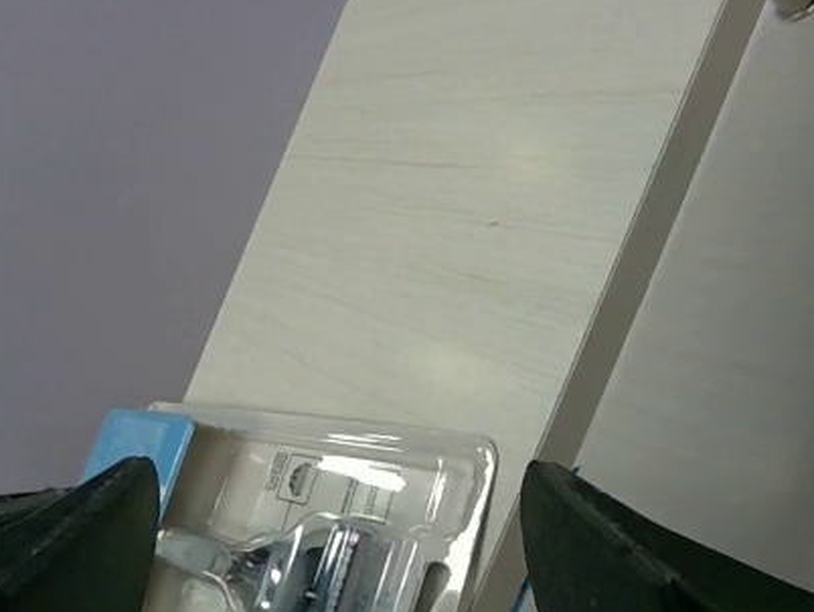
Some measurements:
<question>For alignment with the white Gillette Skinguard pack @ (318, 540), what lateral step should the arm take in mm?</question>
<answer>The horizontal offset in the image from the tool tip to the white Gillette Skinguard pack is 3 millimetres left.</answer>
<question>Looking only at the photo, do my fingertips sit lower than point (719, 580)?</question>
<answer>No.</answer>
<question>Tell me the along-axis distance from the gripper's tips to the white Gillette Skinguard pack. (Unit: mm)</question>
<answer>Only counting the approach direction, the white Gillette Skinguard pack is forward of the fingertip plane by 32 millimetres.</answer>
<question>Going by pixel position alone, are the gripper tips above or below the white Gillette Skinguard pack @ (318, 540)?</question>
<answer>The gripper tips appear above the white Gillette Skinguard pack @ (318, 540) in the 2D image.</answer>
